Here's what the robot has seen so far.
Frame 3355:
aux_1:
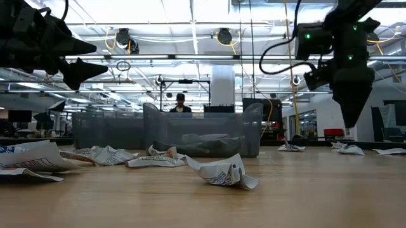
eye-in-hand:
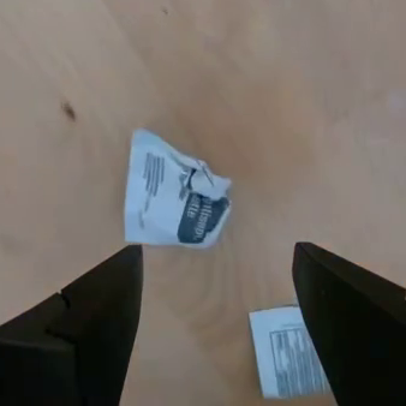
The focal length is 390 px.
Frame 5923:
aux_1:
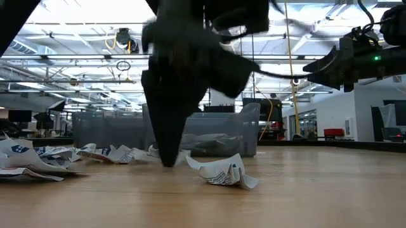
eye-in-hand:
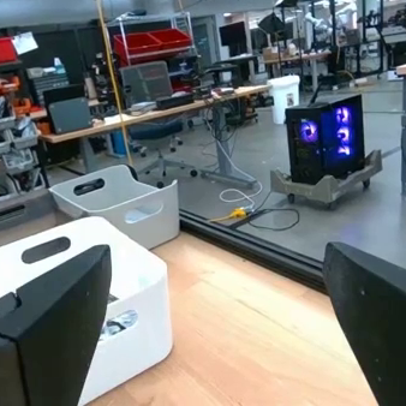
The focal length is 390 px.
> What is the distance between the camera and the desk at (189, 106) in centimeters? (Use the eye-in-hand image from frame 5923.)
268.5
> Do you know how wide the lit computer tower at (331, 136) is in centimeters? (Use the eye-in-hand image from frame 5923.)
54.6
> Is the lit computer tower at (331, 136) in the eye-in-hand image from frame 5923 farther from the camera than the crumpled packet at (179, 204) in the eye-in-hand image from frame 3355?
yes
